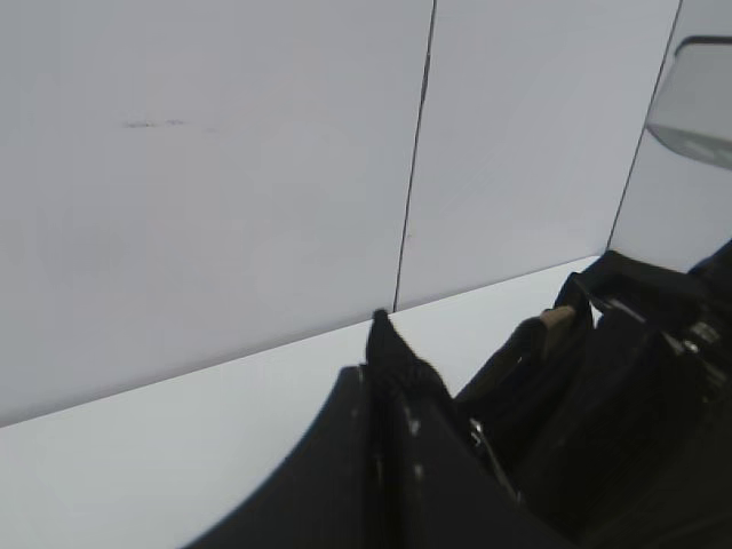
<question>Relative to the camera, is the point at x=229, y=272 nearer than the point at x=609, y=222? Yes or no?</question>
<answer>Yes.</answer>
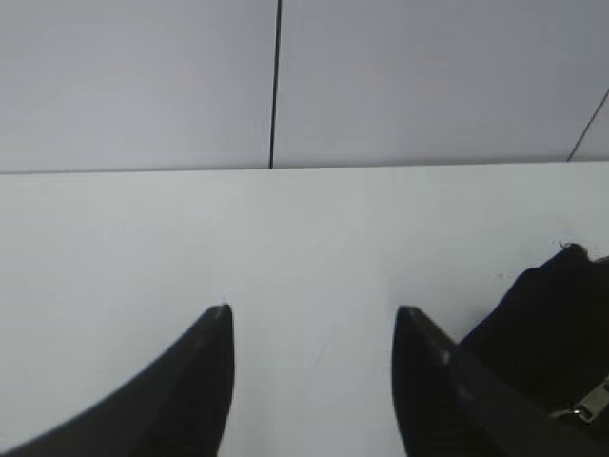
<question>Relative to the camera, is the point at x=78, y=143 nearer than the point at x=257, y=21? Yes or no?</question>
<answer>No.</answer>
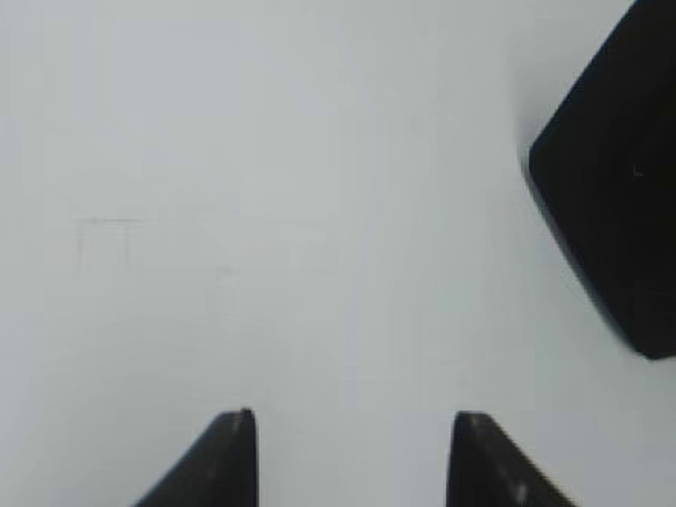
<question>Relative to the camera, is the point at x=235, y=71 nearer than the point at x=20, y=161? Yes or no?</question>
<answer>No.</answer>
